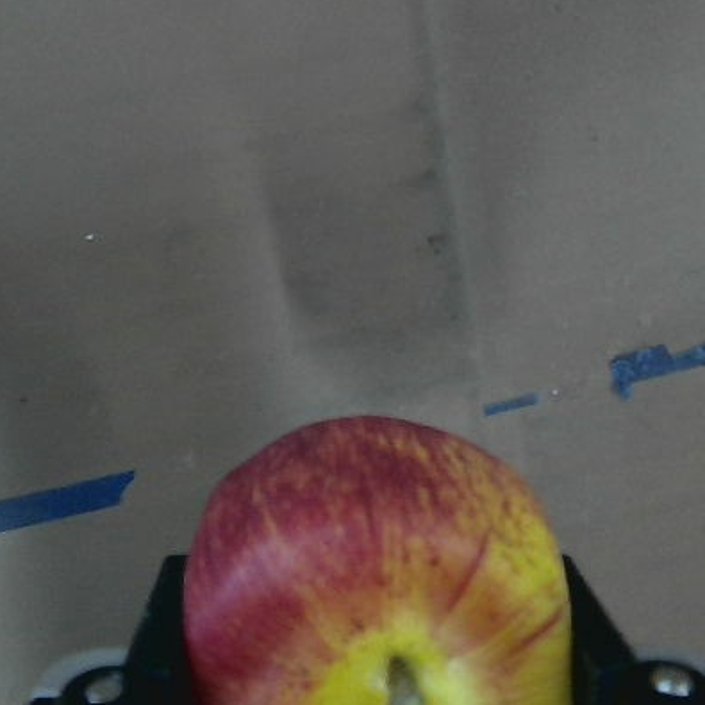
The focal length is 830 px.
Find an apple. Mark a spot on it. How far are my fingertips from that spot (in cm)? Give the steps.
Where the fingertips would meet: at (373, 587), depth ≈ 16.0 cm
Apple: at (373, 564), depth ≈ 12.1 cm
Forward = object depth - fingertip depth = 12.1 - 16.0 = -3.9 cm
Right of the fingertips ≈ -0.3 cm
Down from the fingertips ≈ -1.8 cm
Distance = √(forward² + right² + down²) = √((-3.9)² + (-0.3)² + (-1.8)²) = 4.3 cm
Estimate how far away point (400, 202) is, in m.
0.236
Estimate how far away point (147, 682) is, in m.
0.114
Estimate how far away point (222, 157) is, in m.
0.227
